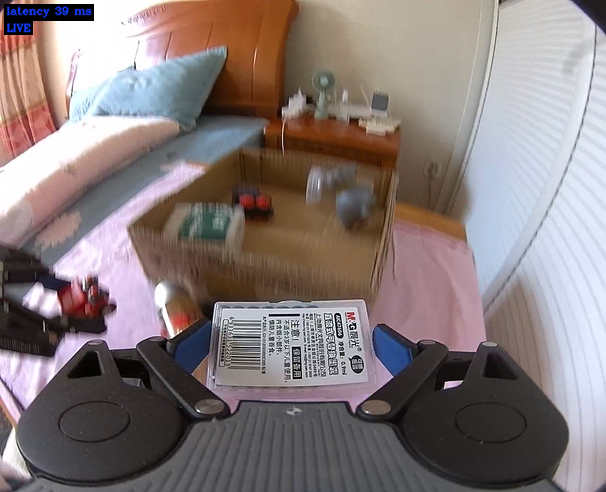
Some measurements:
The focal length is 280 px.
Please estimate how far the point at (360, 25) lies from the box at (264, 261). Around 47.0 in.
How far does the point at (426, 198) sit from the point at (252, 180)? Around 43.5 in.
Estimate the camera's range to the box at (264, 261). Around 8.4 in.
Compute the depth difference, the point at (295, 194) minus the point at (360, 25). Around -16.3 in.
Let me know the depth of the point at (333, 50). Around 37.2 in.
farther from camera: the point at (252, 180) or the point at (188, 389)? The point at (252, 180).
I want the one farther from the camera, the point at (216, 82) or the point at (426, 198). The point at (426, 198).
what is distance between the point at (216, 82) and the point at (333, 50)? Around 20.5 in.
